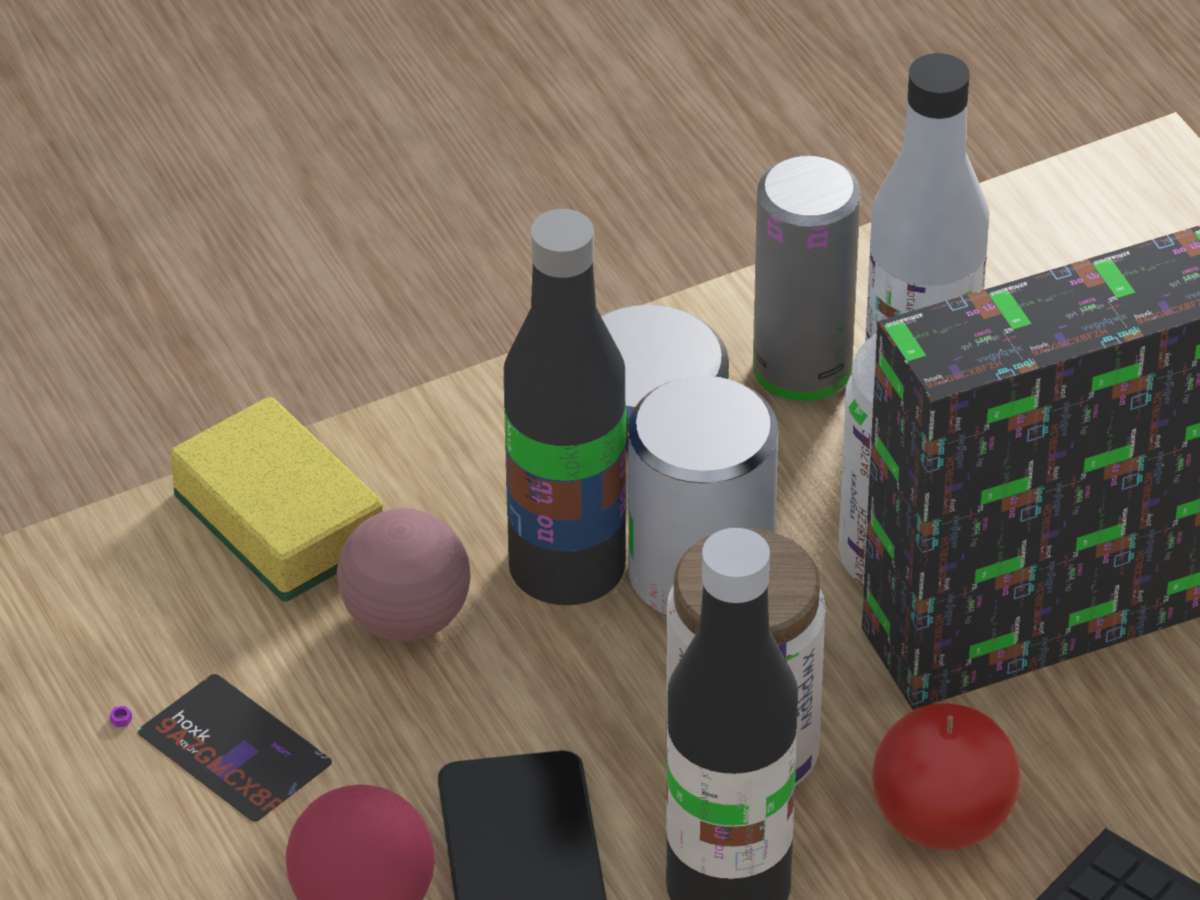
The sponge at <272, 496> to the point at <1078, 462>, how far? Round it.
=> 0.4 m
What is the distance between the camera and the ball at <403, 574>? Round it.
=> 2.3 m
What distance is the bottle at <731, 738> from the camera at? Round it.
=> 2.1 m
Could you work out the distance between the point at <610, 300> and the point at <539, 518>? Round it.
=> 1.5 m
please estimate depth for the point at <610, 300>
Round it.
=> 3.8 m
What's the spatial distance between the point at <887, 197> and the bottle at <731, 738>? Round it.
=> 0.4 m
what depth is the sponge at <272, 496> at
Round it.
=> 2.4 m
